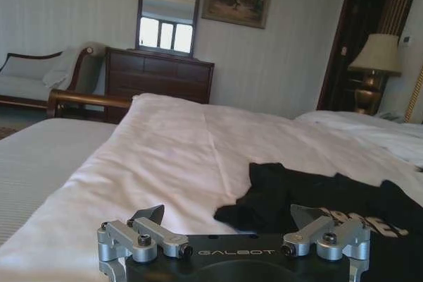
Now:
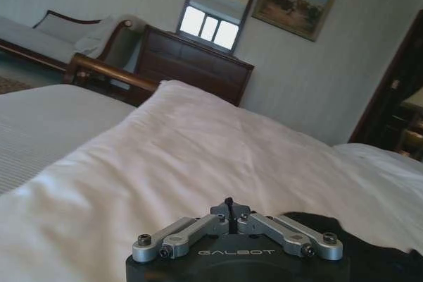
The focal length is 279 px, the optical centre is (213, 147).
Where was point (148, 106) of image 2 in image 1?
[128, 120]
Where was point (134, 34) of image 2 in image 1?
[97, 59]
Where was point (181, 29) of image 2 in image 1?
[140, 43]
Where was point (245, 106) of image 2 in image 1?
[213, 101]
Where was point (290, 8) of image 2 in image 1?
[235, 2]
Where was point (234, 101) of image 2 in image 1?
[202, 99]
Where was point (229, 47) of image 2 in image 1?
[188, 50]
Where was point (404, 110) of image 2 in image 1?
[354, 73]
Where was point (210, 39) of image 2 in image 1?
[168, 47]
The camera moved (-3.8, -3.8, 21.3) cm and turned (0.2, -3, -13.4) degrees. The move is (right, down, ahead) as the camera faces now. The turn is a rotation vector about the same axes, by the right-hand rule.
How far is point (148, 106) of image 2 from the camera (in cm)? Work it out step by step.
Match in image 1: (128, 120)
Lens distortion: small
With the camera's turn undone = (128, 120) rotated by (-0.2, 3, 13.4) degrees = (152, 104)
Disparity in x = 152 − 148 = 4 px, too small to triangulate
Estimated depth ≈ 82.1 cm
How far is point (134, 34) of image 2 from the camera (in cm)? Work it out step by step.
Match in image 1: (97, 59)
Lens distortion: small
With the camera's turn undone = (97, 59) rotated by (-0.2, 3, 13.4) degrees = (137, 39)
Disparity in y = 39 − 34 = 5 px, too small to triangulate
Estimated depth ≈ 281.4 cm
